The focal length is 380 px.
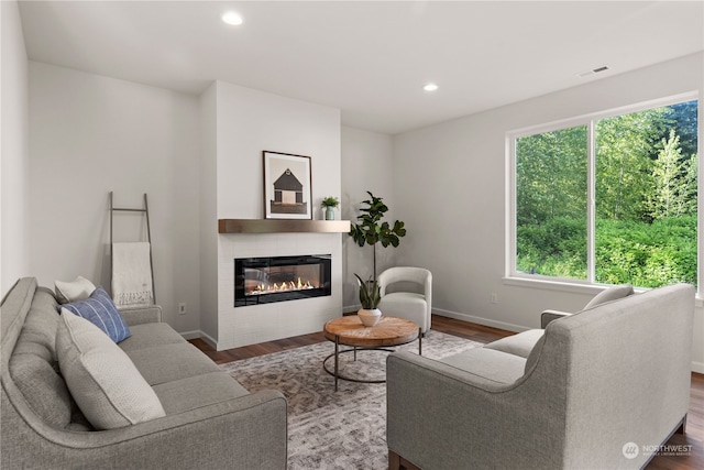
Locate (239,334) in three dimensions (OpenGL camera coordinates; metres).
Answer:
(-1.16, -1.02, -3.91)

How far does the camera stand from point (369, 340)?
105 inches

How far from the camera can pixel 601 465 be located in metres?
1.43

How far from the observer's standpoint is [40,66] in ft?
11.1

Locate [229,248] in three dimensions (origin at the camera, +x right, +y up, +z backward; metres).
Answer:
(-1.24, -0.13, -3.83)

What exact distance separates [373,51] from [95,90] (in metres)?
2.69

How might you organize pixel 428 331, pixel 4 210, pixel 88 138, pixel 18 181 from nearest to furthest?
pixel 4 210
pixel 18 181
pixel 88 138
pixel 428 331

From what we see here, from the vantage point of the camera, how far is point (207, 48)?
3.10 metres

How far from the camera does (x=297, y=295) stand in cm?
436

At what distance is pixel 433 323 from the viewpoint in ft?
16.0

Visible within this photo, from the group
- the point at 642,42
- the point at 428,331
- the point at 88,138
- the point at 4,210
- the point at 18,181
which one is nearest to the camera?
the point at 4,210

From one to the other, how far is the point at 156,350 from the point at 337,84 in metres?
2.93

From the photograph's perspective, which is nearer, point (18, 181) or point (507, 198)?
point (18, 181)

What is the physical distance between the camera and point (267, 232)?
13.0 ft

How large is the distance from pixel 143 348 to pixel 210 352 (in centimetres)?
149

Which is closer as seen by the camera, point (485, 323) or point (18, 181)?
point (18, 181)

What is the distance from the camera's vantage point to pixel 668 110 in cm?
347

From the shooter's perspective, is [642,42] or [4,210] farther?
[642,42]

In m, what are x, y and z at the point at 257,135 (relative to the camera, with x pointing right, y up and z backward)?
(-1.00, 1.05, -4.04)

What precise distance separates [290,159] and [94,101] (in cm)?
194

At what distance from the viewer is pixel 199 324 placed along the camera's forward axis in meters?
4.23

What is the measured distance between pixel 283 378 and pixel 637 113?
407 centimetres

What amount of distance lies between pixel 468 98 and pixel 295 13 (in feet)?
7.92
